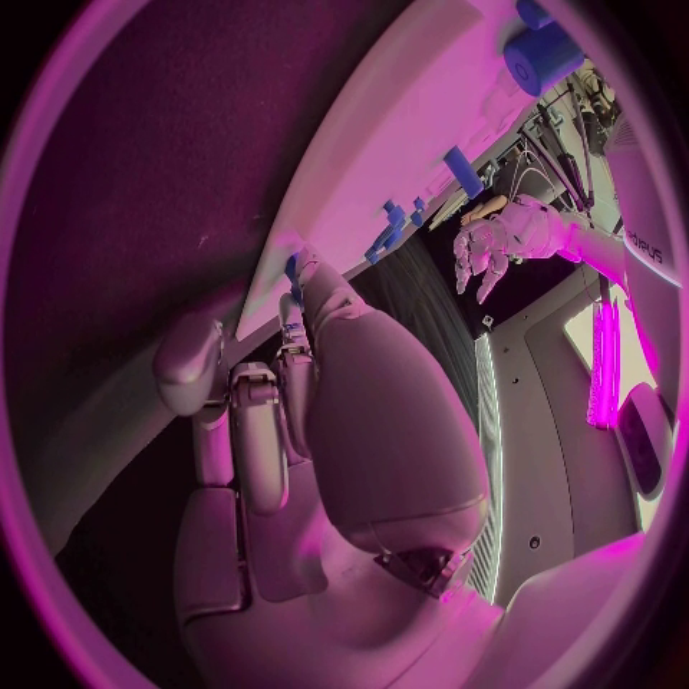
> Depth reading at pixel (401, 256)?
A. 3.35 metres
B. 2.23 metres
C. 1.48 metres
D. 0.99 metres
C.
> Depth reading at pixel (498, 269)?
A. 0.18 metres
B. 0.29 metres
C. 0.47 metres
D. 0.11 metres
B.
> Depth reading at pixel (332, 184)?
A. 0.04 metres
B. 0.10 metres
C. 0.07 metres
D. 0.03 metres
C.
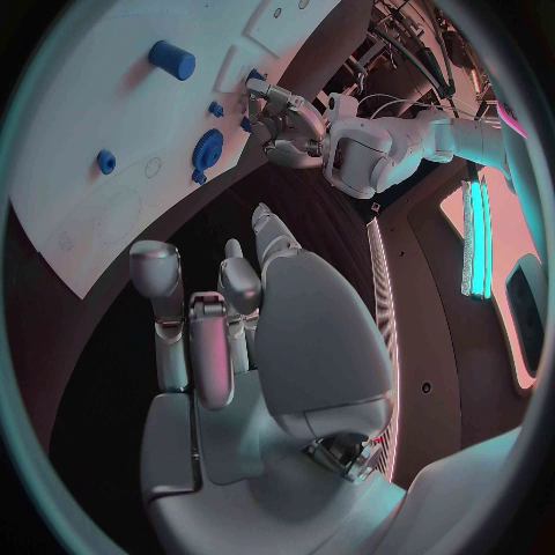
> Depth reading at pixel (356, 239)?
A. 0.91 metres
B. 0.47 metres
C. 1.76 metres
C.
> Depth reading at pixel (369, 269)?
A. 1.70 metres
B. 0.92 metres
A.
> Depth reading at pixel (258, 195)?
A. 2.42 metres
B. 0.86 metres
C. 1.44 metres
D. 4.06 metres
B.
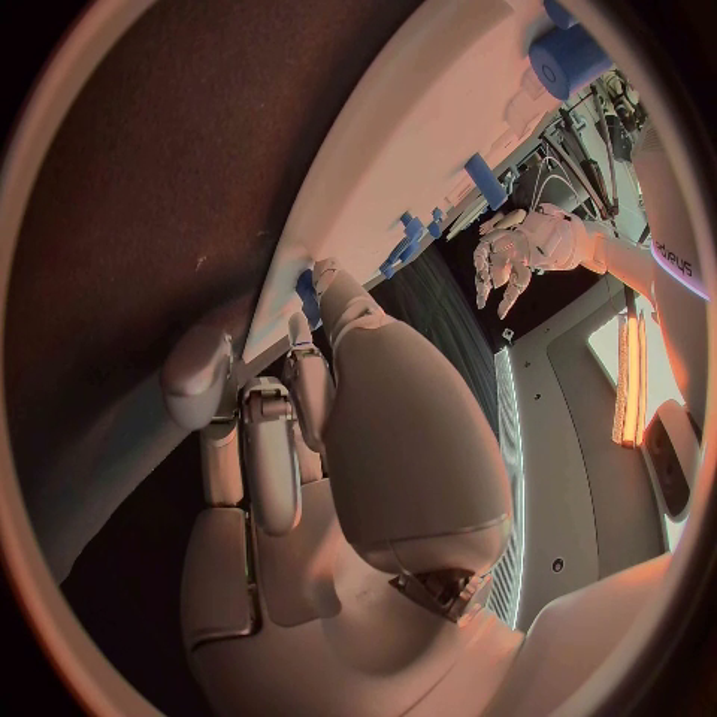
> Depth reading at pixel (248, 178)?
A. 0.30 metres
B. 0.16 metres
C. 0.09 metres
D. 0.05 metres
D.
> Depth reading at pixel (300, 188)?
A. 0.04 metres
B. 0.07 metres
B.
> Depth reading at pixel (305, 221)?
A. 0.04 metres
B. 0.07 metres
B.
